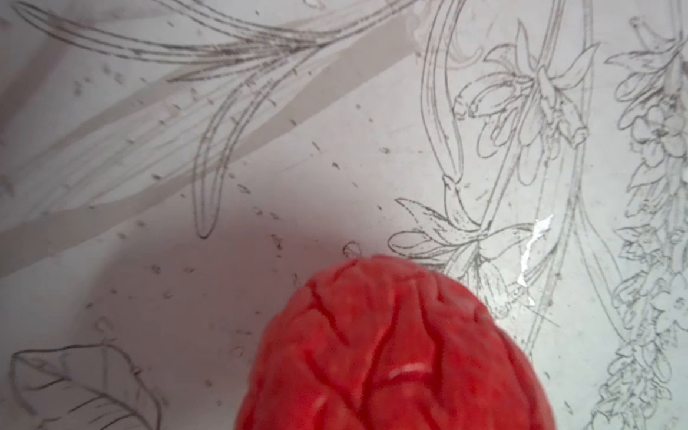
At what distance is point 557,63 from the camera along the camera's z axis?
11.9 centimetres

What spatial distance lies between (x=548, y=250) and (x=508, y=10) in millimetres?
74

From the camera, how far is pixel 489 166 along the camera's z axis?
0.121 meters

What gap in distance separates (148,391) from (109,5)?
0.100 m

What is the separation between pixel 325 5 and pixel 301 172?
46 mm

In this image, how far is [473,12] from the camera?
117 millimetres

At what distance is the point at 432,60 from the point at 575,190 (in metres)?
0.062

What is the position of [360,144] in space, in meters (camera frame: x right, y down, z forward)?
(0.006, -0.020, 0.120)

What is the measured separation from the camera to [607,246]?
0.123 meters

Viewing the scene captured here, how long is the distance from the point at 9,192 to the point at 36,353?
0.041m

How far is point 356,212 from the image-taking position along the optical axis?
12.1 centimetres

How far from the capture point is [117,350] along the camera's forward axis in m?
0.123

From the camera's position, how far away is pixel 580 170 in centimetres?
12.1

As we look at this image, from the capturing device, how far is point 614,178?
0.122m

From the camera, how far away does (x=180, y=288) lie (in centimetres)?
12.2

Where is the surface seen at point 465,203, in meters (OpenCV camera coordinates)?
(0.039, -0.003, 0.121)

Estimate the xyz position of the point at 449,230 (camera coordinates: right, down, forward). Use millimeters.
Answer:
(34, 4, 122)

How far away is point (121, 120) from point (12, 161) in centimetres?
2.8
